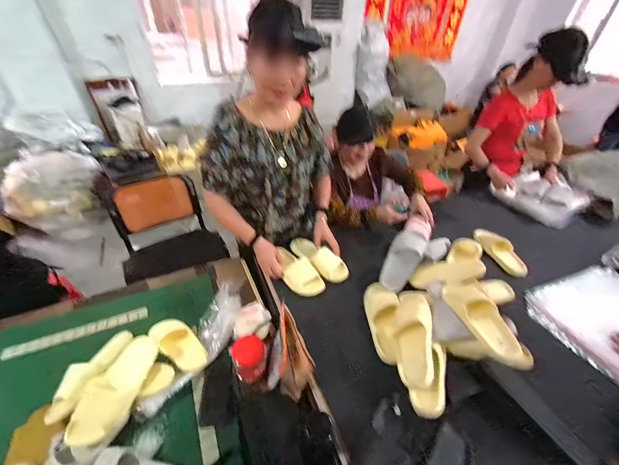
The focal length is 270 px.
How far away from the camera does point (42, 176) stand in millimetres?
1990

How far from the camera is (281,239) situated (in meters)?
1.12

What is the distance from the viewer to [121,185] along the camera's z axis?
2277 millimetres

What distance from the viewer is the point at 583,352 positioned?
0.81 metres

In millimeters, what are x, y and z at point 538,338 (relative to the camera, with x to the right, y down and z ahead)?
(748, 345, 884)

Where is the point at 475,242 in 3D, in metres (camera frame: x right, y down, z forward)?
(0.678, 0.040, 1.103)

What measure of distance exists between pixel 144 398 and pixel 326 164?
96.3cm

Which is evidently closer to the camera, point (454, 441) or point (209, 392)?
point (454, 441)

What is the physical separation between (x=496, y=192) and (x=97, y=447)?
6.261 ft

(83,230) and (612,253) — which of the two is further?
(83,230)

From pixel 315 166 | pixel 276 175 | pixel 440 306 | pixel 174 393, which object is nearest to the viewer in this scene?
pixel 174 393

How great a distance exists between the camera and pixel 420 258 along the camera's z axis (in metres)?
0.93

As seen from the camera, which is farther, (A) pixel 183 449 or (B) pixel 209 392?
(B) pixel 209 392

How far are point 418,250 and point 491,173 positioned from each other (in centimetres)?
87.7

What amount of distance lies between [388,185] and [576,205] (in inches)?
36.92

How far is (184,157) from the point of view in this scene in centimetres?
249.8

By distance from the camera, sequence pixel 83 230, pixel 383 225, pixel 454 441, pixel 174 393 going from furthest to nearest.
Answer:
1. pixel 83 230
2. pixel 383 225
3. pixel 174 393
4. pixel 454 441

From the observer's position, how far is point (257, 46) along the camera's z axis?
27.39 inches

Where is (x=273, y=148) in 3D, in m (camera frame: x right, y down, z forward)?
(-0.120, -0.283, 0.909)

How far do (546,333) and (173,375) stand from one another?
115.6cm

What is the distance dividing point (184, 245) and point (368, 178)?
111.1 centimetres

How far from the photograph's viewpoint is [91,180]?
226.2cm

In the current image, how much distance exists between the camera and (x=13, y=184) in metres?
1.96
